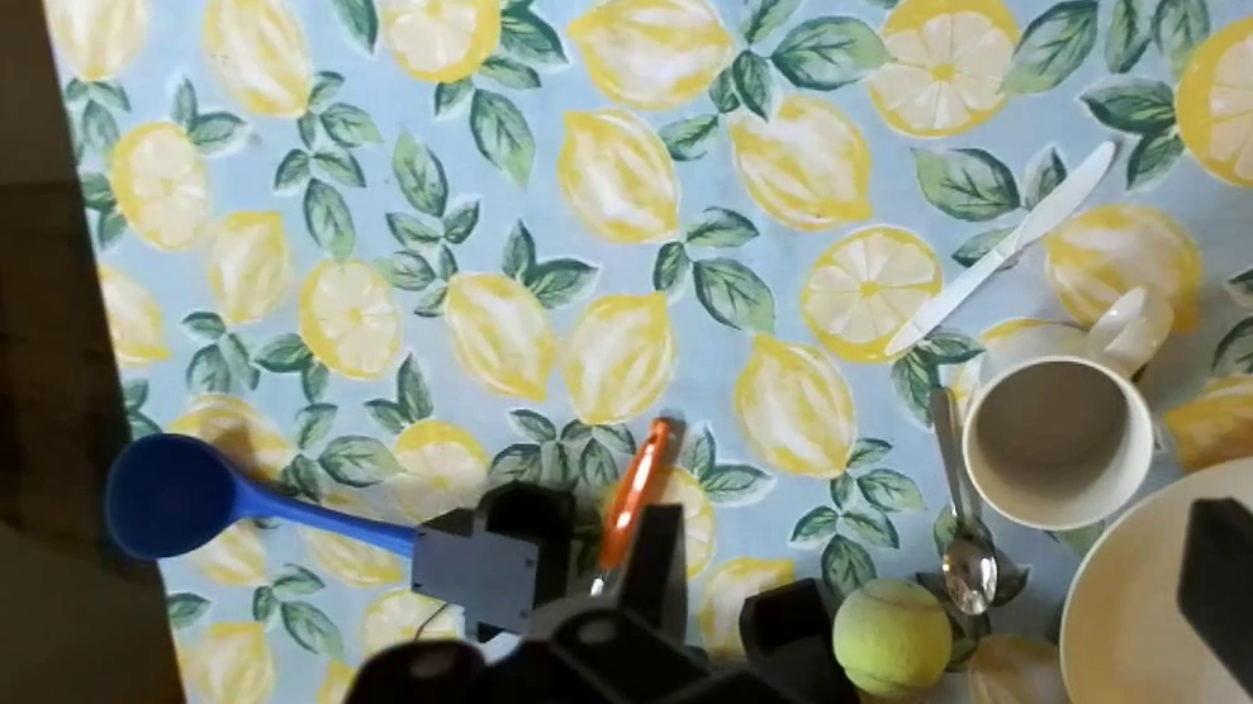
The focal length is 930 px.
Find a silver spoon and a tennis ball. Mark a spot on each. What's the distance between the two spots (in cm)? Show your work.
Silver spoon: pixel (971, 569), depth: about 52.3 cm
Tennis ball: pixel (891, 638), depth: about 49.8 cm
Offset across the image: about 5.9 cm
Depth offset = 52.3 - 49.8 = 2.5 cm
Distance = sqrt(offset across the image^2 + depth offset^2) = sqrt(5.9^2 + 2.5^2) = 6.4 cm
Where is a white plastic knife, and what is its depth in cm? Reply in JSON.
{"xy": [1004, 252], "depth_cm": 49.2}
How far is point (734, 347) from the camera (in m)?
0.54
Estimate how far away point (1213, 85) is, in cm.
45.2
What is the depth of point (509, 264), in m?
0.56
